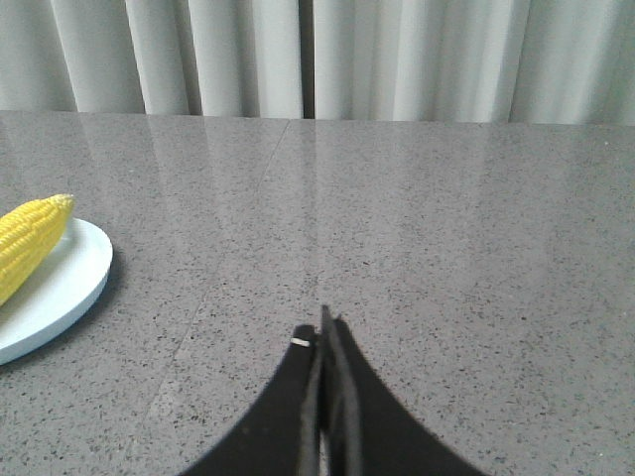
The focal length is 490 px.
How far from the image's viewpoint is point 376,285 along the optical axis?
38.2 centimetres

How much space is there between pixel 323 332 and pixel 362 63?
0.65 meters

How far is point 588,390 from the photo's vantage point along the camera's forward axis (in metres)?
0.29

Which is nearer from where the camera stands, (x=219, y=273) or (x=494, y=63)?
(x=219, y=273)

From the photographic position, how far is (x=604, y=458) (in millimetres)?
256

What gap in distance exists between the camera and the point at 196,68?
731 mm

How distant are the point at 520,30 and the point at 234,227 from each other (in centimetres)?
47.0

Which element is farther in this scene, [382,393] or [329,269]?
[329,269]

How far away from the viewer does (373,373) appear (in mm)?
89

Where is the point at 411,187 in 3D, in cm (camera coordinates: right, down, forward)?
(10.4, -4.2, 52.6)

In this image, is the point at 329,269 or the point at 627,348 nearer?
the point at 627,348

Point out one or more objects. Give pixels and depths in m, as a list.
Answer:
- plate (61, 293): 0.375 m
- corn (30, 243): 0.373 m

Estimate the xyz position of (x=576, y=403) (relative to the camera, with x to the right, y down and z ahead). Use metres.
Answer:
(0.152, 0.102, 0.286)

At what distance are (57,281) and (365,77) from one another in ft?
1.63

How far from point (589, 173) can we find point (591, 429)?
359mm

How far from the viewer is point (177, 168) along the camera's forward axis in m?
0.58

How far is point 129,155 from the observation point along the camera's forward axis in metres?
0.61

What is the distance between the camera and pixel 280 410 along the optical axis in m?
0.08
